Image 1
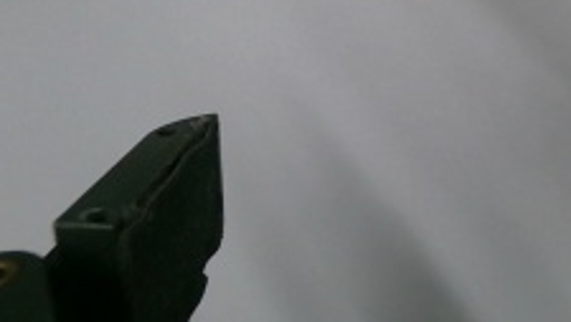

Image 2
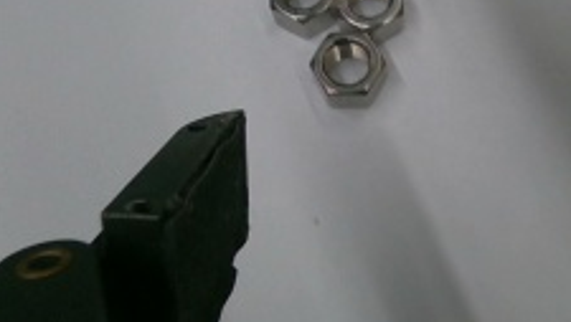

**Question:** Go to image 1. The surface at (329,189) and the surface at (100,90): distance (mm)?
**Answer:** around 86 mm

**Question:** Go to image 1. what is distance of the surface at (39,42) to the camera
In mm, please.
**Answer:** around 206 mm

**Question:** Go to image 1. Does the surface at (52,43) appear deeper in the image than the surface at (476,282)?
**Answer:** yes

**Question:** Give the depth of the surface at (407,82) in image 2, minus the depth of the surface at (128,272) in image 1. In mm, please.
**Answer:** 101 mm

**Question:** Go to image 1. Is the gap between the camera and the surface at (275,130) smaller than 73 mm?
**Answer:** no

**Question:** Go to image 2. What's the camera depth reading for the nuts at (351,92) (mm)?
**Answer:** around 169 mm

